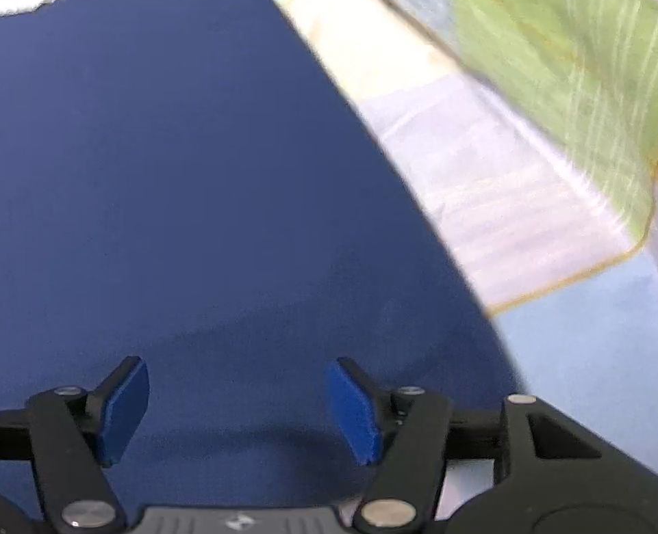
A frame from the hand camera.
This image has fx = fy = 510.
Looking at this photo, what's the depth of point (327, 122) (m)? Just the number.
0.281
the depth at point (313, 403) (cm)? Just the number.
20.0
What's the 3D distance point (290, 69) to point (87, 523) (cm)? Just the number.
30.3
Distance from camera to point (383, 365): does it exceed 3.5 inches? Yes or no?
yes
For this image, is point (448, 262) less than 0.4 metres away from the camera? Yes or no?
yes
